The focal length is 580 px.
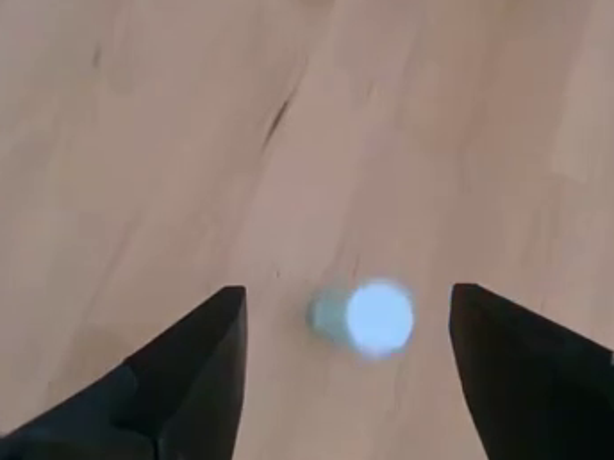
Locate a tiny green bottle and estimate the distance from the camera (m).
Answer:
[363, 320], 0.213 m

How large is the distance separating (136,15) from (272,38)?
6.7cm

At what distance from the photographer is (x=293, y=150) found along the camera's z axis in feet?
0.928

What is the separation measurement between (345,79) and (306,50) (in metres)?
0.025

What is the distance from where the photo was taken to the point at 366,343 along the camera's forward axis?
21.2cm

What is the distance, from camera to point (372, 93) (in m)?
0.298

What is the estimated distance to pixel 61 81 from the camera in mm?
262

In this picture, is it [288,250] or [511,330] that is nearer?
[511,330]

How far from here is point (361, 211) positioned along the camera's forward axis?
28.6 centimetres

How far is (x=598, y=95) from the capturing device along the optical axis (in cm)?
33.1

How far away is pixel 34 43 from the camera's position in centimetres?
26.3

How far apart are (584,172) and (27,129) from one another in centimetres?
28.7

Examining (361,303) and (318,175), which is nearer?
(361,303)

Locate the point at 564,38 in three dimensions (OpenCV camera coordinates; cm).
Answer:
(15.0, -11.2, 33.2)

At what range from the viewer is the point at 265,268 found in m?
0.270

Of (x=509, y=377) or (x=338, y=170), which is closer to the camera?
(x=509, y=377)

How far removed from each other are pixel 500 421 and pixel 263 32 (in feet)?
0.796

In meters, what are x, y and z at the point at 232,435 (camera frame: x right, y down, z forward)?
(-0.011, 0.031, 0.089)
